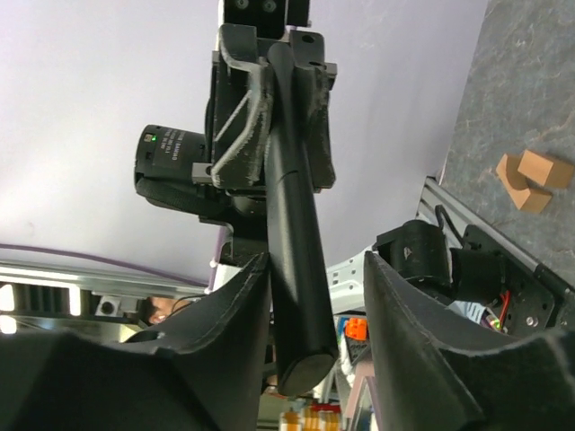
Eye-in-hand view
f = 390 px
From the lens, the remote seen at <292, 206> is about 5.0 in away.
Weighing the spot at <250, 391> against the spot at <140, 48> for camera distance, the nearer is the spot at <250, 391>.
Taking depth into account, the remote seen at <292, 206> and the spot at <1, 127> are 30.0 in apart.
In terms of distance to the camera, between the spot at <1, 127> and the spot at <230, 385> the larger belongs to the spot at <1, 127>.
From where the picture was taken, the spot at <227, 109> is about 8.7 in away.
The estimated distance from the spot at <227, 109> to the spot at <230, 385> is 6.8 in.
